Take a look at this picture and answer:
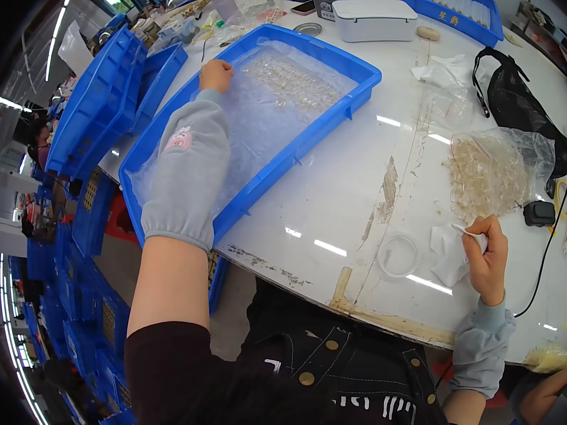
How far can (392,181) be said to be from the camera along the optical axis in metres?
0.323

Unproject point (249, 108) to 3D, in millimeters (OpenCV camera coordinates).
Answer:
(-75, -221, 422)

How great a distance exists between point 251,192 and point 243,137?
152 millimetres

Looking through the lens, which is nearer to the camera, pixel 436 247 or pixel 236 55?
pixel 436 247

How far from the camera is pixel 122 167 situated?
0.454 metres

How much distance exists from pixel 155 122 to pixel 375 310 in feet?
2.065

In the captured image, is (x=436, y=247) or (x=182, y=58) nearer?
(x=436, y=247)

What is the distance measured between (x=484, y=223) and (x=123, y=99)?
0.799 m

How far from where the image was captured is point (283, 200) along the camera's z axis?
0.376 m

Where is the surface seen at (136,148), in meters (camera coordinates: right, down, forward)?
(-0.388, -0.168, 0.457)

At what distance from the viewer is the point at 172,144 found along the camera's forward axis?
265 millimetres

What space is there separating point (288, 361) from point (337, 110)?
13.36 inches

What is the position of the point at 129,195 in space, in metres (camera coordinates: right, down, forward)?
(-0.379, -0.045, 0.433)

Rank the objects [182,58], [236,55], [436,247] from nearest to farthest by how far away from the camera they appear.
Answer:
[436,247] < [236,55] < [182,58]

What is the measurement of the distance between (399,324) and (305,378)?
204 mm

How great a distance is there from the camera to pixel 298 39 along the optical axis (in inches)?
14.73

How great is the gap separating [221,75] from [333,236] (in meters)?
0.383

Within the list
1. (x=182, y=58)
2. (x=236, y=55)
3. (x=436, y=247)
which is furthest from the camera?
(x=182, y=58)

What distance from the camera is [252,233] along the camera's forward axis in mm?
382

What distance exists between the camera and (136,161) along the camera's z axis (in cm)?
47.8

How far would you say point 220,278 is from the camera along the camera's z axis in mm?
1124

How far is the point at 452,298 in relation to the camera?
258 millimetres
